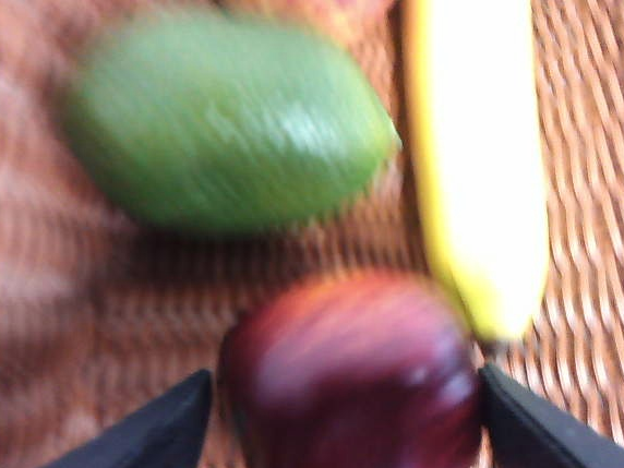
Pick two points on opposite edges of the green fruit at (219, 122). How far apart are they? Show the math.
Real span ≈ 8.3 cm
Edge pixels: (66, 110), (399, 138)
Span in pixels = √((399 − 66)² + (138 − 110)²) = 334 px
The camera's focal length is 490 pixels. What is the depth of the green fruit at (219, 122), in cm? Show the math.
Depth = focal length × real span ÷ span in pixels = 490 × 8.3 ÷ 334 = 12.2 cm
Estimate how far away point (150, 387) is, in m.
0.14
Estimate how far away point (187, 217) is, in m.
0.12
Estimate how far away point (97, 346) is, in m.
0.14
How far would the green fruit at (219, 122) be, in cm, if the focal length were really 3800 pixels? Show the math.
Depth = focal length × real span ÷ span in pixels = 3800 × 8.3 ÷ 334 = 94.4 cm
